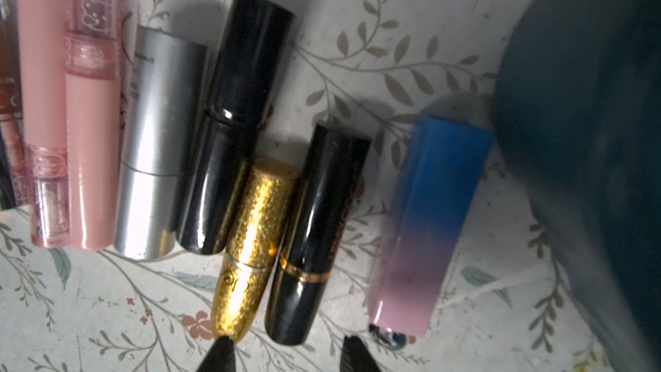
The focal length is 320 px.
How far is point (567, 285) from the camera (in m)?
0.120
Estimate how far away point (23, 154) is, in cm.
12.5
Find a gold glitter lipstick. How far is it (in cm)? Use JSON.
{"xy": [254, 248], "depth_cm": 11.6}
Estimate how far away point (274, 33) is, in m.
0.096
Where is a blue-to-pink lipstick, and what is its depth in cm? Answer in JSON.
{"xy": [429, 224], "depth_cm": 10.1}
